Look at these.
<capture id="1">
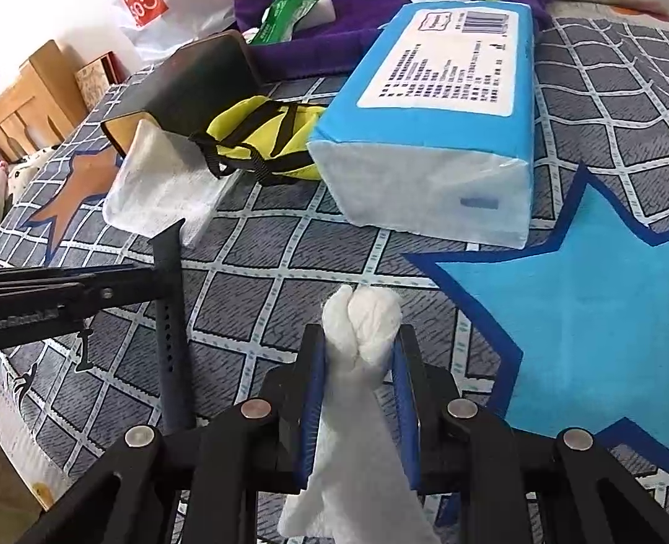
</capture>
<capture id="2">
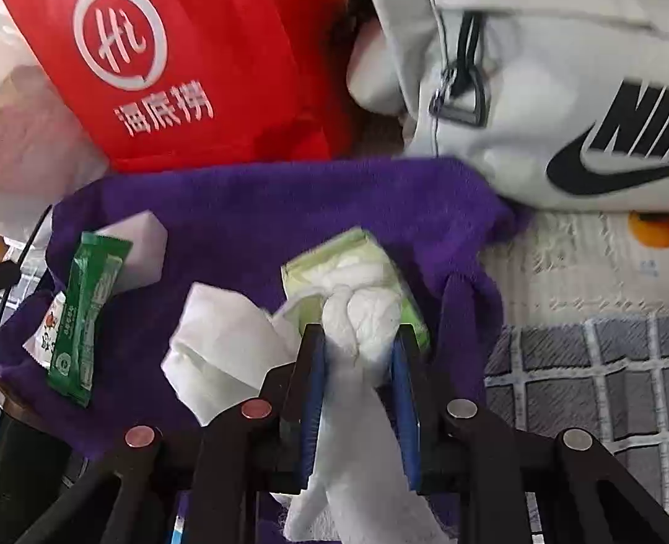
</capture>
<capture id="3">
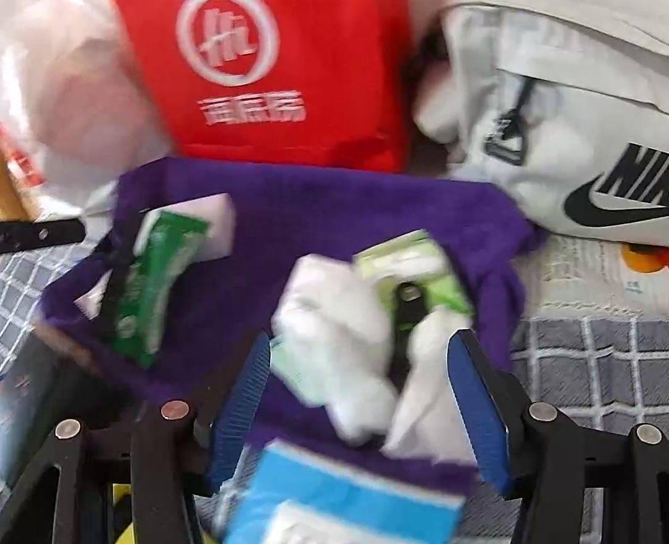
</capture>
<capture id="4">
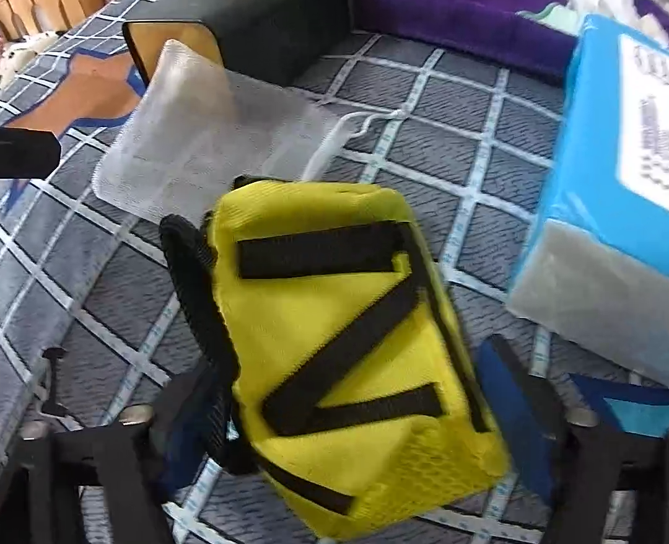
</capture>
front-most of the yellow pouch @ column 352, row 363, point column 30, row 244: The yellow pouch @ column 352, row 363
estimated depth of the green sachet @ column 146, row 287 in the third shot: 272 millimeters
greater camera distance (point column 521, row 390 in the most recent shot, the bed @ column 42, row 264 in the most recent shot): The bed @ column 42, row 264 in the most recent shot
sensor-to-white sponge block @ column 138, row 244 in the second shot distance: 246 millimeters
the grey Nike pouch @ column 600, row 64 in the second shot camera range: 126 millimeters
